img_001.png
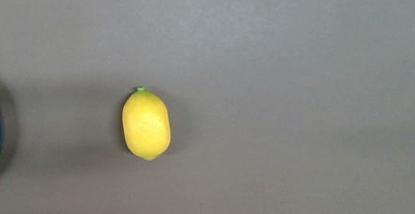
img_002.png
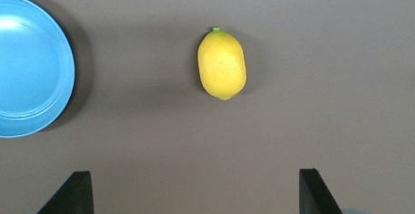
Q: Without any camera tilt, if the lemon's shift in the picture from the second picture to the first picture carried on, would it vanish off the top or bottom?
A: bottom
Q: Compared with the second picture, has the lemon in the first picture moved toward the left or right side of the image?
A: left
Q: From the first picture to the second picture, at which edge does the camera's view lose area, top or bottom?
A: top
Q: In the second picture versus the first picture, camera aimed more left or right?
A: left
